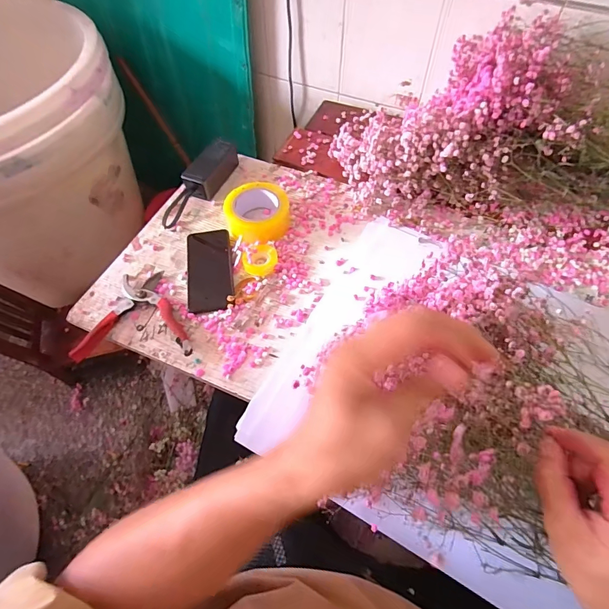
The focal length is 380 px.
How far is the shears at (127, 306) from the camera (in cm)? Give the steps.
Opposite edges: (68, 353), (192, 353)
True span parallel to the image plane ≈ 19.6 cm
Apparent span = 192 - 68 = 124 px
Depth = focal length · true span / apparent span = 380 · 19.6 / 124 = 60.1 cm
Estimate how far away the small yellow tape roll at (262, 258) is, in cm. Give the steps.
Opposite edges: (241, 260), (278, 260)
True span parallel to the image plane ≈ 6.3 cm
Apparent span = 278 - 241 = 37 px
Depth = focal length · true span / apparent span = 380 · 6.3 / 37 = 64.7 cm
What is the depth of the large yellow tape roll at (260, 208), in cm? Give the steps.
Opposite edges: (222, 211), (289, 211)
True span parallel to the image plane ≈ 12.3 cm
Apparent span = 289 - 222 = 67 px
Depth = focal length · true span / apparent span = 380 · 12.3 / 67 = 69.8 cm
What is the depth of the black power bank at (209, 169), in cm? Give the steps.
Opposite edges: (235, 146), (194, 195)
True span parallel to the image plane ≈ 12.9 cm
Apparent span = √((235 - 194)² + (195 - 146)²) = 64 px
Depth = focal length · true span / apparent span = 380 · 12.9 / 64 = 76.6 cm
